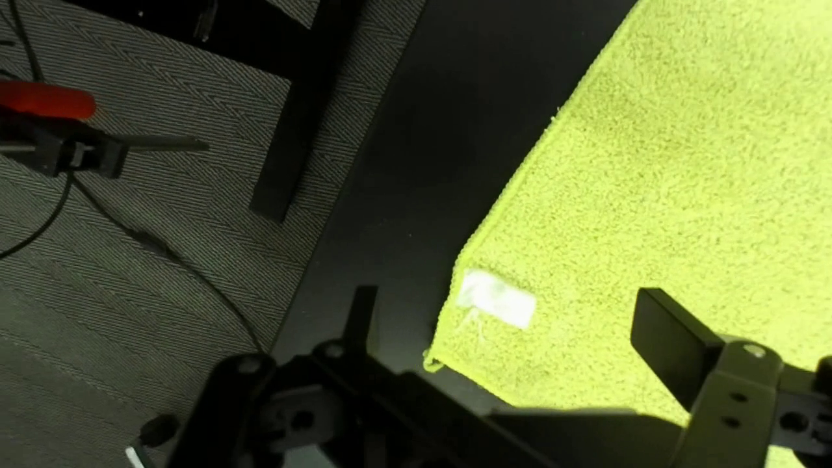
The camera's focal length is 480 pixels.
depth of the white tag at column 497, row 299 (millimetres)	235
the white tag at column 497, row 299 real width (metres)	0.02
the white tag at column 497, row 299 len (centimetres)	4
